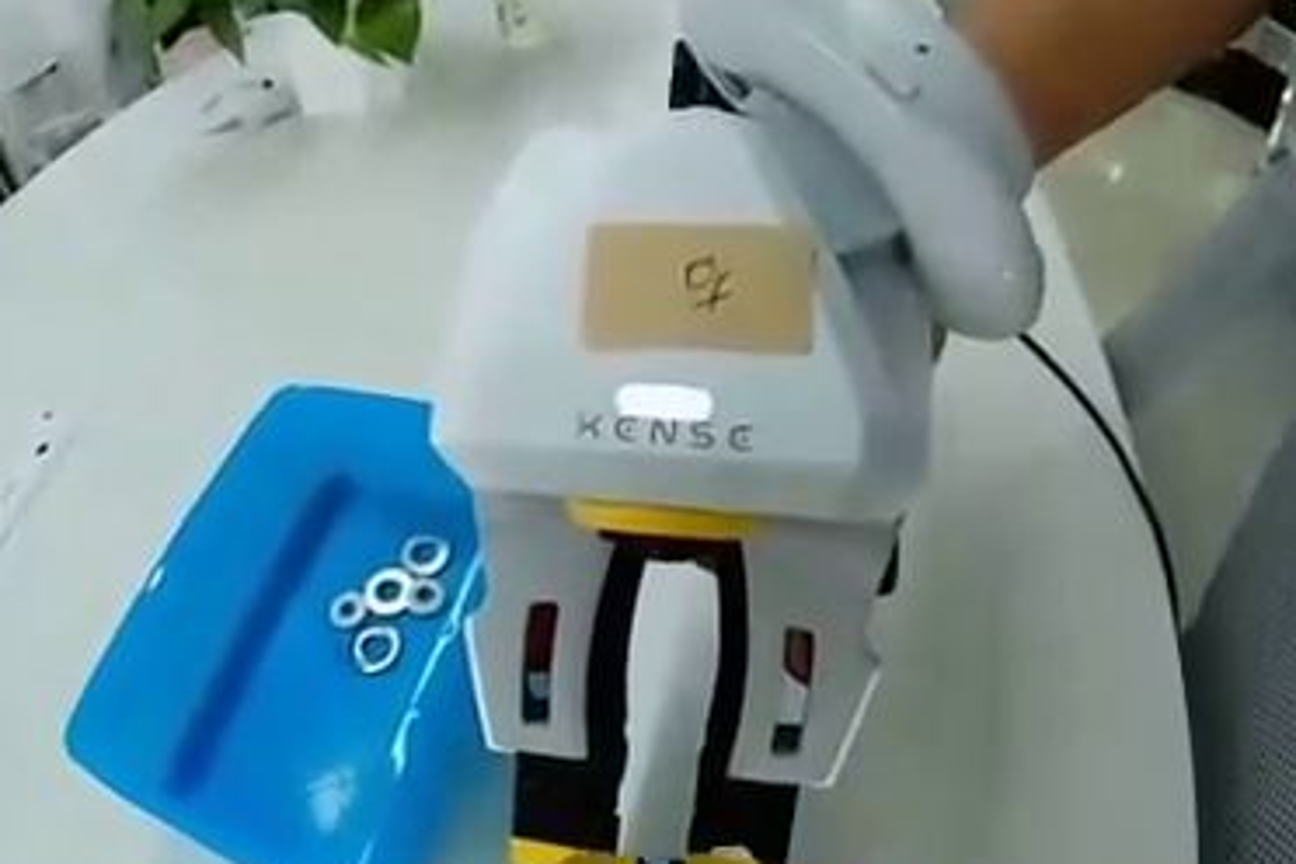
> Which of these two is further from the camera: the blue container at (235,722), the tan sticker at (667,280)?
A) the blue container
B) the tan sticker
A)
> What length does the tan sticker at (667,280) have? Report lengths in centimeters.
2.5 cm
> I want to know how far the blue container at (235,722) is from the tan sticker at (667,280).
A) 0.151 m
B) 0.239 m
B)
